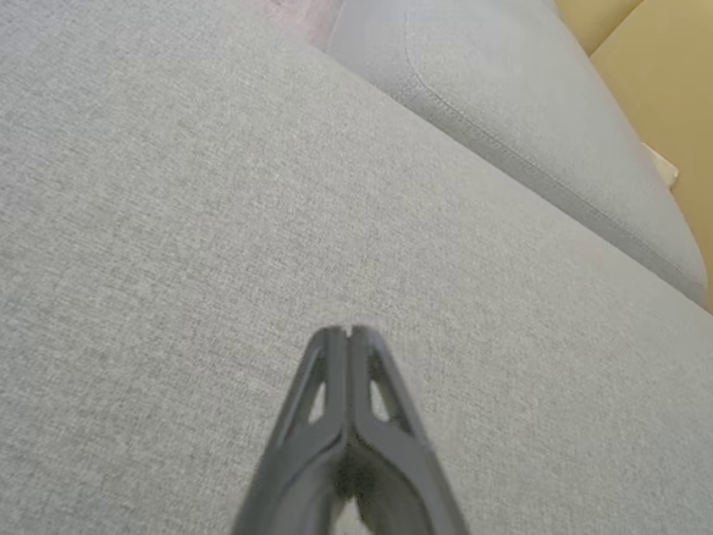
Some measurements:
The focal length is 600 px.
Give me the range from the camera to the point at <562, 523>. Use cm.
24.0 centimeters.
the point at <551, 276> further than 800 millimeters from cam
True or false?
False.
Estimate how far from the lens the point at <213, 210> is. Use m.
0.240 meters.
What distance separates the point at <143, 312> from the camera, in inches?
7.6 inches.
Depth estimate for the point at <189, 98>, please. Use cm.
28.3 centimeters.
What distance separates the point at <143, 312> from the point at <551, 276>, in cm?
26.4 centimeters.
